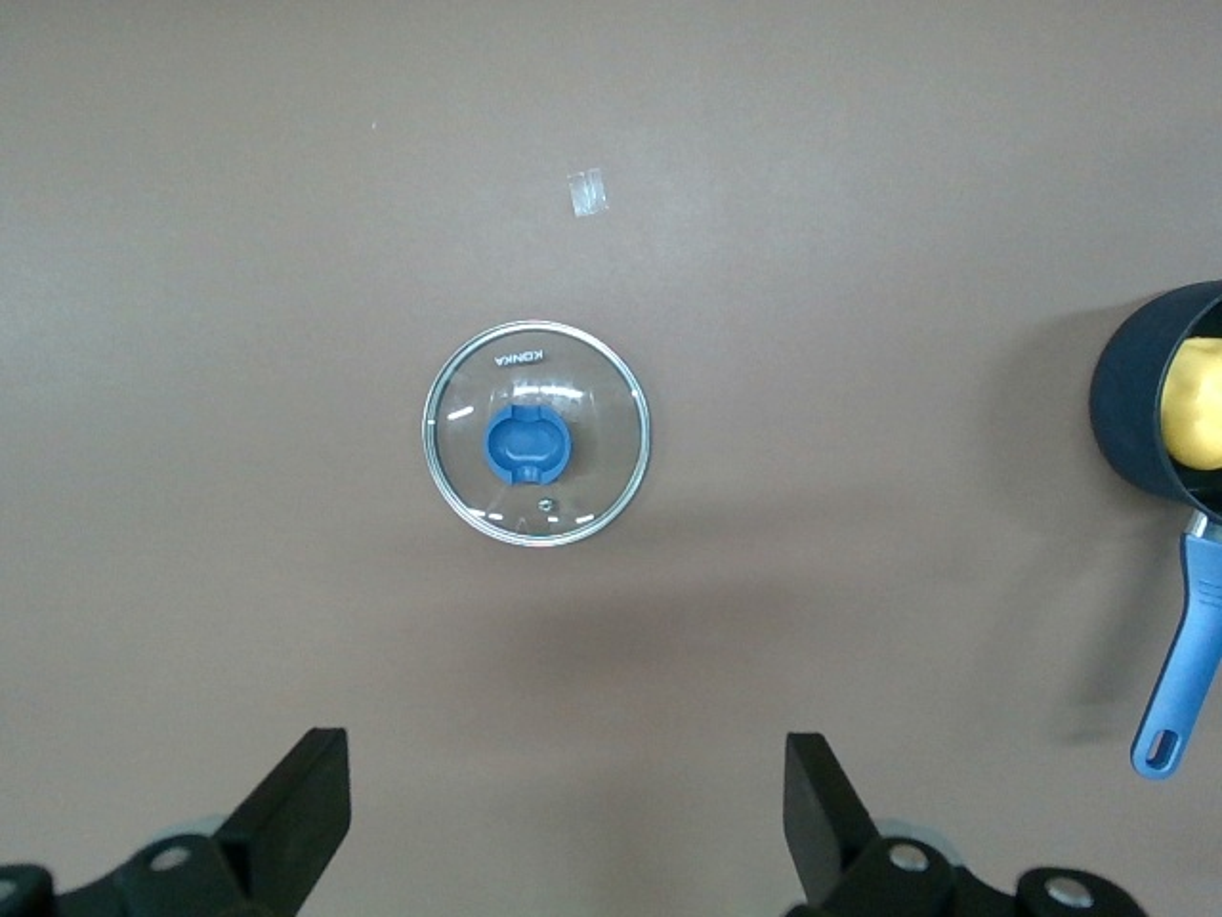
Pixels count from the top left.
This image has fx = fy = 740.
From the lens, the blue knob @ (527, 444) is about 51.4 cm away.
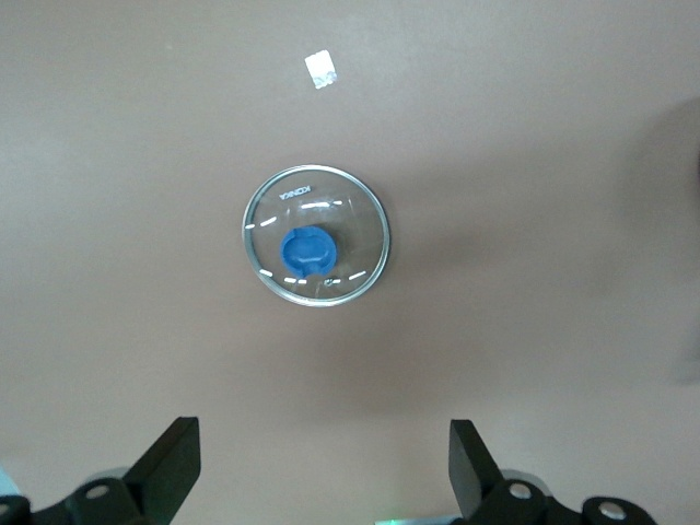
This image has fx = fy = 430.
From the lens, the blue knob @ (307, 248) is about 45.0 cm away.
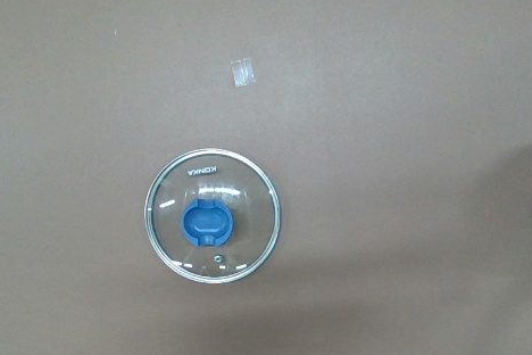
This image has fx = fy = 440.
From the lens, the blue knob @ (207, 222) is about 51.5 cm away.
